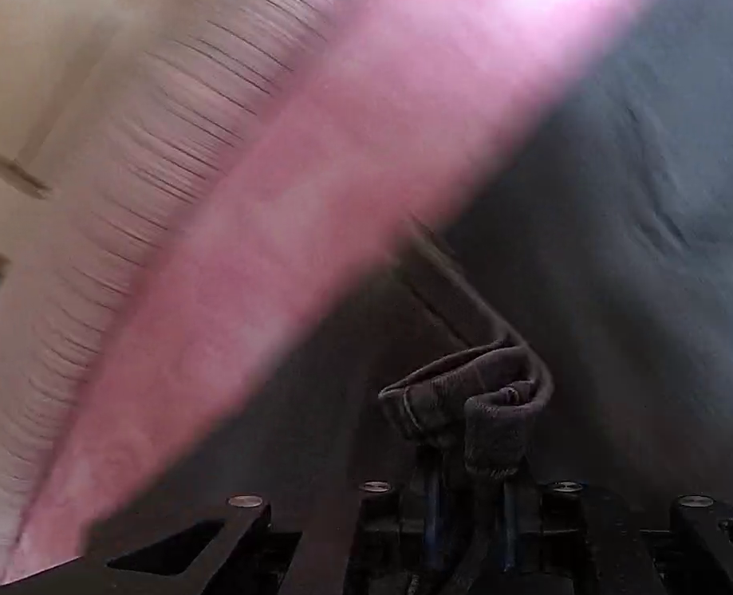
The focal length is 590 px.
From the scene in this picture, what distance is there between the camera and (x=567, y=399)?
0.538 ft

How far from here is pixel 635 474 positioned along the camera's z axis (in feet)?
0.459

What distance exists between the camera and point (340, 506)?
90 mm

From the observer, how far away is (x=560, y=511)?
96 mm

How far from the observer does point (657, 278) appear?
159mm

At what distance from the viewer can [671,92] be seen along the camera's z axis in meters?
0.183

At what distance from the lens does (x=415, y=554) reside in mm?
95

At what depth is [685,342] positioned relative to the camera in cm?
14.5

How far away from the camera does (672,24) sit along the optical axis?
196 mm
